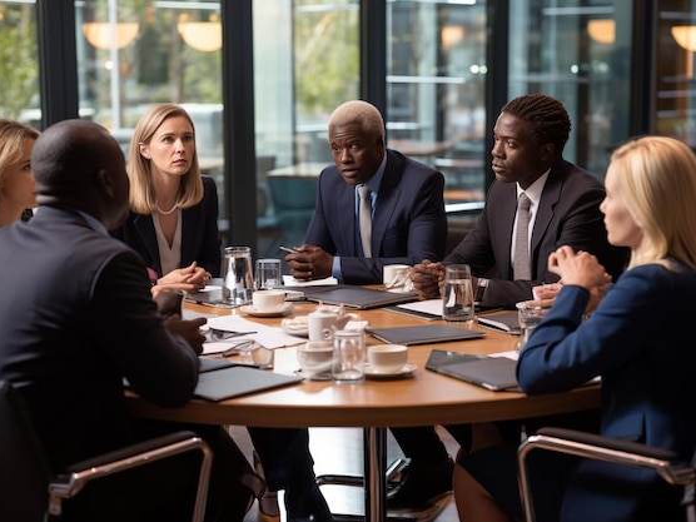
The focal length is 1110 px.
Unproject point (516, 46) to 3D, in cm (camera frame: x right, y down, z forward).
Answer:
(121, -154, 798)

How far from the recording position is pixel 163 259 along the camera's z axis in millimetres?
4124

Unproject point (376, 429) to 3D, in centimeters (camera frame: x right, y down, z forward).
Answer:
(8, 49, 321)

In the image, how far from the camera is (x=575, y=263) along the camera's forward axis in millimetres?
2618

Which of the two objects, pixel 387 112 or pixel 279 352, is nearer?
pixel 279 352

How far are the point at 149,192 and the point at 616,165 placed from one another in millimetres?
2161

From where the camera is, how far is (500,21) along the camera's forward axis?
7720mm

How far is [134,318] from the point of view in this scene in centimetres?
231

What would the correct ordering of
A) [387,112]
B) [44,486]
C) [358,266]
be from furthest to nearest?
[387,112] > [358,266] > [44,486]

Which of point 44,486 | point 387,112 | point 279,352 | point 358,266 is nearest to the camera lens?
point 44,486

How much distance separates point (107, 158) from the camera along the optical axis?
246cm

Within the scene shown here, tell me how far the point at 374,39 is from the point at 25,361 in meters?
5.02

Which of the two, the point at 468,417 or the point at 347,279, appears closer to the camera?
the point at 468,417

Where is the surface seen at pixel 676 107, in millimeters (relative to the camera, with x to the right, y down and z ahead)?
(2608, -1222, 8823)

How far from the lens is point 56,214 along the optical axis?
2447 mm

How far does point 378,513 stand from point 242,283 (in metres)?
0.83

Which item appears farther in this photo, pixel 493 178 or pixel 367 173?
pixel 493 178

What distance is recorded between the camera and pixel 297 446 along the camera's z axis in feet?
11.4

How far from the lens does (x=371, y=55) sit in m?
7.02

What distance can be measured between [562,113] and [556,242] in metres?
0.46

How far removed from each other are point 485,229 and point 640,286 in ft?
5.57

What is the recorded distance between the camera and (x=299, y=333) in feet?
10.0

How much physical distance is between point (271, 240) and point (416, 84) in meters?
1.57
